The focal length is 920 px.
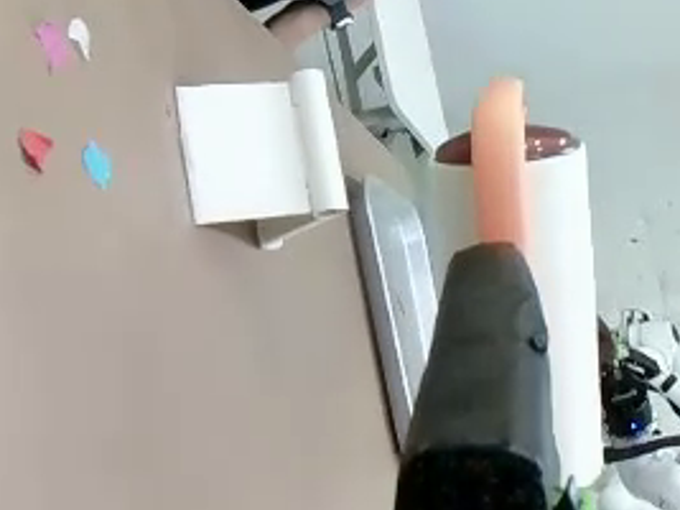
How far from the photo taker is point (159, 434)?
0.511 m

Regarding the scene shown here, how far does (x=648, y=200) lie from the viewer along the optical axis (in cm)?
412.1

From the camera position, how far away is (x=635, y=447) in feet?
4.263

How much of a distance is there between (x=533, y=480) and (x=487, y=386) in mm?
17

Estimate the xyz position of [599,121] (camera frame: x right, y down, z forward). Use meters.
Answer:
(1.234, -0.654, 4.252)

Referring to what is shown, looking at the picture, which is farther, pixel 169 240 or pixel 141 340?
pixel 169 240

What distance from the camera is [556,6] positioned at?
381.4 cm

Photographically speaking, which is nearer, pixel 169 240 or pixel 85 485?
pixel 85 485

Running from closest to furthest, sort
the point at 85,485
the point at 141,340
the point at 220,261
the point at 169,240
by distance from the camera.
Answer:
the point at 85,485 < the point at 141,340 < the point at 169,240 < the point at 220,261

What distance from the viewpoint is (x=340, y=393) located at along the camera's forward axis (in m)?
0.857

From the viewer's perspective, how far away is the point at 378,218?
117.9 centimetres

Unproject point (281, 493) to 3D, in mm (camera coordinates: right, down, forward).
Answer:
(-45, 173, 657)

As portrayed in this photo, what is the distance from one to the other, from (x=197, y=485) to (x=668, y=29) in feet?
12.746

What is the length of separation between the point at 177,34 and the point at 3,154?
273 mm

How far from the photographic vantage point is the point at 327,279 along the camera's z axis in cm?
90.7

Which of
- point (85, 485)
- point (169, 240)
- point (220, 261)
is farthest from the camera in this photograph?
point (220, 261)

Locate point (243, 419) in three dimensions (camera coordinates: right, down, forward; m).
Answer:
(-0.068, 0.113, 0.630)

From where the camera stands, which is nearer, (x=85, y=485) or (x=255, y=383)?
(x=85, y=485)

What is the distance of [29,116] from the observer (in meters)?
0.451

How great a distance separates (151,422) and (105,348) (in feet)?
0.177

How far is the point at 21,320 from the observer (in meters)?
0.410

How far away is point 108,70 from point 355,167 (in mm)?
614

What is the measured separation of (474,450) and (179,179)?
21.09 inches
